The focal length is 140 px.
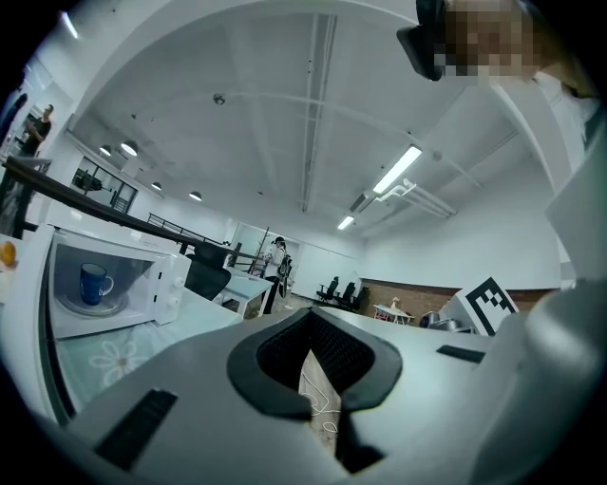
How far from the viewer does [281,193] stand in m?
4.848

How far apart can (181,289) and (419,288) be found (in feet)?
11.959

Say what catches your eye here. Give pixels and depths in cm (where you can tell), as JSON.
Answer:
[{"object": "blue cup", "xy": [92, 282]}, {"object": "person", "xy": [275, 259], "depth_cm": 276.2}, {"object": "microwave", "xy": [158, 284]}]

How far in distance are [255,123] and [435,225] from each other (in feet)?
13.867

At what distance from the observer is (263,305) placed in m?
2.042

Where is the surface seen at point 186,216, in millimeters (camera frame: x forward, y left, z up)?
(4864, 4715, 1013)

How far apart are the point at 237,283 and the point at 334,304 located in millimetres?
4364

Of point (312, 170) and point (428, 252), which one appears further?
point (312, 170)

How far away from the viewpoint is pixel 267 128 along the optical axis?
233.8cm

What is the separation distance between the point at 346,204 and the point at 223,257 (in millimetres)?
4030

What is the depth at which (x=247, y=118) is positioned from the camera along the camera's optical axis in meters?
2.082

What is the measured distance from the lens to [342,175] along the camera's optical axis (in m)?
3.083

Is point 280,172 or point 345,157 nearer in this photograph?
point 345,157

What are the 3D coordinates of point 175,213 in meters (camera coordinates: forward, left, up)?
(4.793, 5.332, 1.197)

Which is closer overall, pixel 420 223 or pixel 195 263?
pixel 195 263

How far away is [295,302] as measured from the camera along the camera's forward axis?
13.195ft

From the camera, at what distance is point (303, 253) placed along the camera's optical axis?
531.8cm

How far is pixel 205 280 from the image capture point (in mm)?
823
